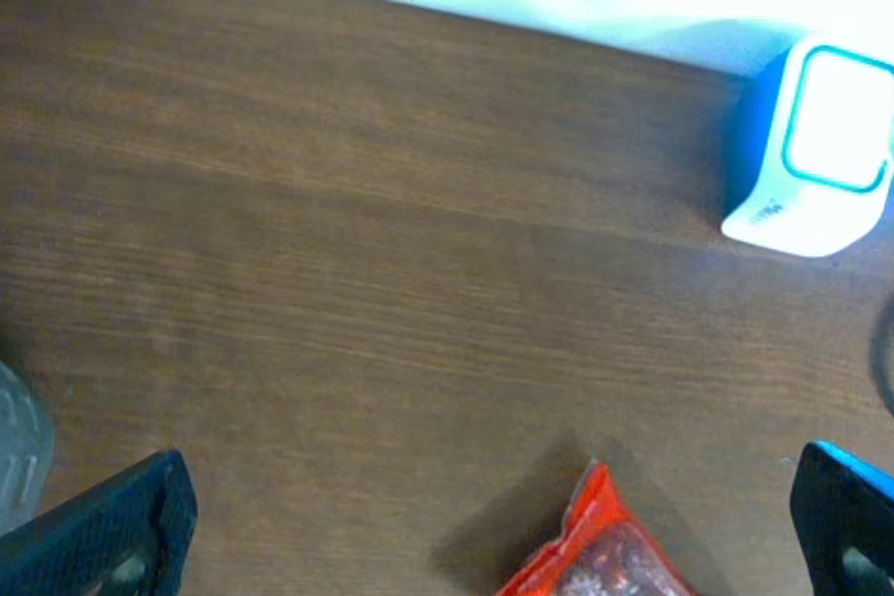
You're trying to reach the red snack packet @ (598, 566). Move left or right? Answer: Right
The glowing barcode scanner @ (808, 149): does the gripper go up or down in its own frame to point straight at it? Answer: Down
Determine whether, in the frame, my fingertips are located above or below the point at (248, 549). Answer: Above
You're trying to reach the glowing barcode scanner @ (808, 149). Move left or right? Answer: Right
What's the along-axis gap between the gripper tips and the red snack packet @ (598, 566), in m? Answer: 0.153 m
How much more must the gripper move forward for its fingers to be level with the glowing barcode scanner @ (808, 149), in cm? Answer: 30.6 cm
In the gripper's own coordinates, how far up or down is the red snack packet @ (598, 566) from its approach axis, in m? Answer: 0.218 m down
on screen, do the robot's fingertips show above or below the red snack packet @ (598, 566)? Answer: Above
